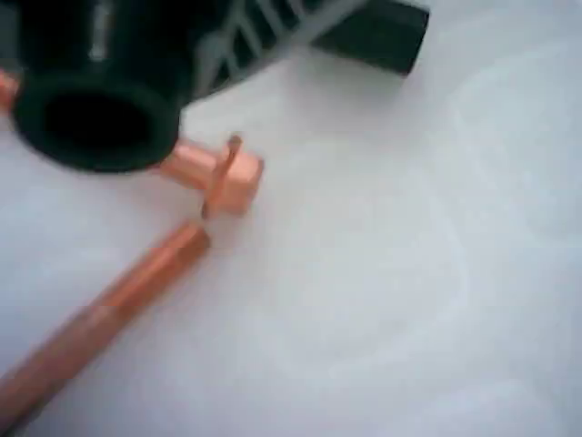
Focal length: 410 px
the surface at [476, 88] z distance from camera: 21.7cm.
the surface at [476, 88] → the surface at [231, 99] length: 12.8cm.
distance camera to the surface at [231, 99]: 21.2cm.
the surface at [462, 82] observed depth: 21.7cm.
